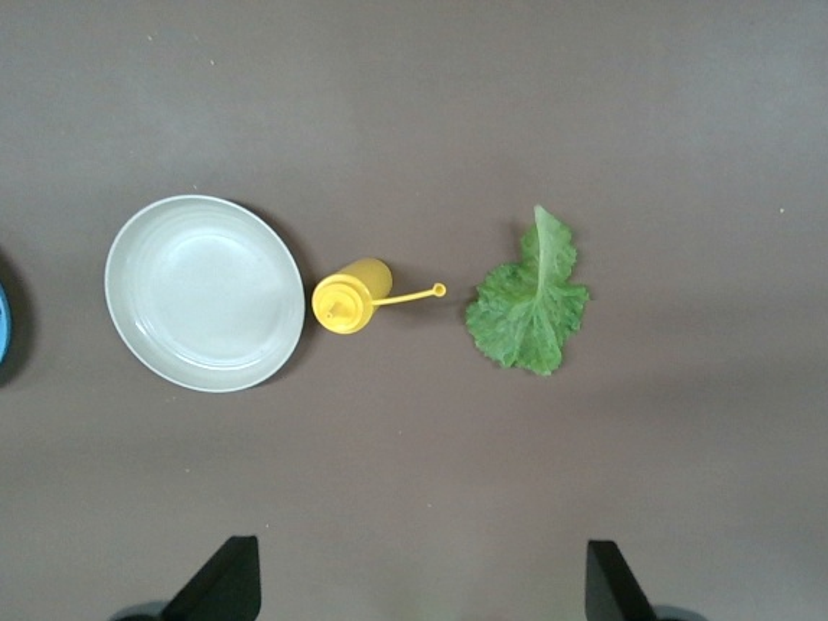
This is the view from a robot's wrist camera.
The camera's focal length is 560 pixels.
(1) How far off are the gripper fingertips from the green leaf?
Solution: 41.8 centimetres
(2) How far to the side of the end effector does the yellow squeeze bottle lie?
Solution: left: 7.3 centimetres
(3) Project the fingertip-to-yellow squeeze bottle vector onto the approach axis: how long is it?
Solution: 27.1 centimetres
